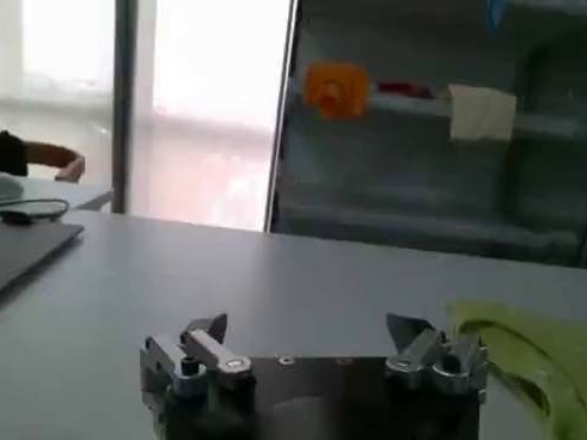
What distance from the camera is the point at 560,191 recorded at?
131.5cm

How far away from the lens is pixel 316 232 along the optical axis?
158.3 cm

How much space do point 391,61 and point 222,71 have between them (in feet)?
2.265

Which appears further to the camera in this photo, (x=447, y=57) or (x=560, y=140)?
(x=447, y=57)

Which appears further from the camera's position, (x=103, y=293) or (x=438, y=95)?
(x=438, y=95)

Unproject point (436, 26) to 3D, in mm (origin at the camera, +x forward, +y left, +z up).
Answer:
(1479, -532, 717)

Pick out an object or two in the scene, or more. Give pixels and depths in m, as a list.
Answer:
- T-shirt (570, 364): 0.366 m

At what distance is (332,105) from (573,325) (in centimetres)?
85.6

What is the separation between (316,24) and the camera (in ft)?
4.836

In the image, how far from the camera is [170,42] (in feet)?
5.415

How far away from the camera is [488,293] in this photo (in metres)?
0.535

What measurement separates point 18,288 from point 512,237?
1337mm

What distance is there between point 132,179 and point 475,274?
156.6cm

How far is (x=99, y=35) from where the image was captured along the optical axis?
5.413 ft

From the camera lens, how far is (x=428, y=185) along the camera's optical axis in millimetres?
1600

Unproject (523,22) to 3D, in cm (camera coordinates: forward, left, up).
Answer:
(131.3, -75.5, 65.1)

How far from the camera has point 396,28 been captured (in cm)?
149.4

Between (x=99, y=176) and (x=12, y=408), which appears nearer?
(x=12, y=408)
